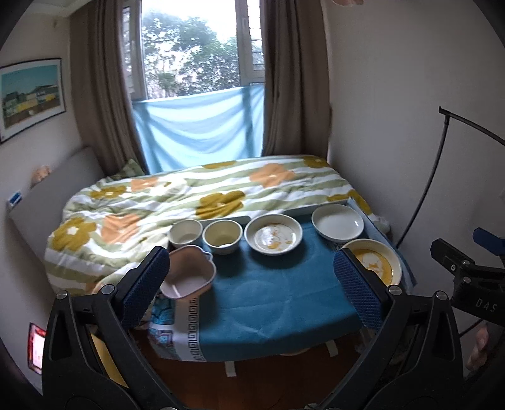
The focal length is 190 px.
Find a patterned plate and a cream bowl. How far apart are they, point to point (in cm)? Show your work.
Patterned plate: at (273, 234), depth ≈ 60.0 cm
Cream bowl: at (222, 236), depth ≈ 58.6 cm
Difference in the image plane ≈ 15.7 cm
Depth difference = 60.0 − 58.6 = 1.4 cm
Distance = √(difference in the image plane² + depth difference²) = √(15.7² + 1.4²) = 15.8 cm
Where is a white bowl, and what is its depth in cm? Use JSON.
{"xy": [185, 232], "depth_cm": 60.3}
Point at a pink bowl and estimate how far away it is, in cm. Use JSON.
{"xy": [188, 272], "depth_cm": 48.7}
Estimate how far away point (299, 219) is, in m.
0.66
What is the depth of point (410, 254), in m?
0.72
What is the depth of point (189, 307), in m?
0.40
